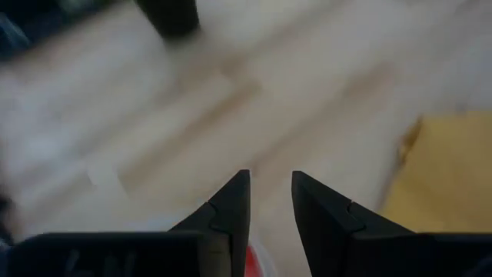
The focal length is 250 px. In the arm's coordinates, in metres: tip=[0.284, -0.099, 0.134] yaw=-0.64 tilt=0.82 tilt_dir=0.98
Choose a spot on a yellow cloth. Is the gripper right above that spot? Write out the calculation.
Yellow cloth: at (440, 195)
Going straight down, the gripper lands at: (265, 229)
Gap right in the picture ~ 0.144 m
Gap up in the picture ~ 0.020 m
Picture right, in the arm's axes = (cos(yaw), sin(yaw)) = (cos(-0.64), sin(-0.64)) = (0.802, -0.597)
Picture up, in the arm's axes = (-sin(yaw), cos(yaw)) = (0.597, 0.802)
Move = gap right * picture right + gap up * picture up = 0.144 * (0.802, -0.597) + 0.020 * (0.597, 0.802) = (0.127, -0.070) m
Goal = tip + move = (0.284, -0.099) + (0.127, -0.070) = (0.411, -0.169) m
Distance to move = sqrt(0.127**2 + (-0.070)**2) = 0.145 m
Lined up (within 0.02 m)? 0.145 >= 0.02, so no
